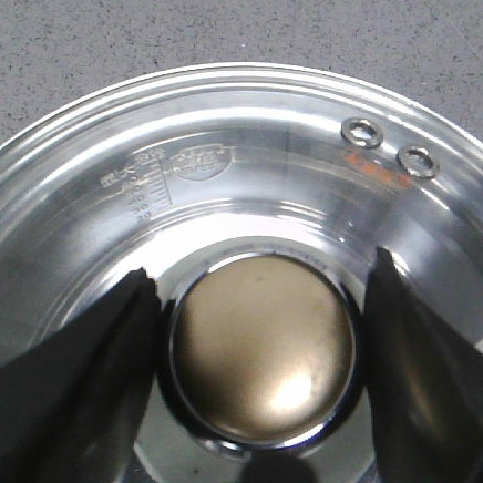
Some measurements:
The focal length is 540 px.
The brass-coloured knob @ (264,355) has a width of 36 mm.
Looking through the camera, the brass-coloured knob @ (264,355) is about 105 mm away.
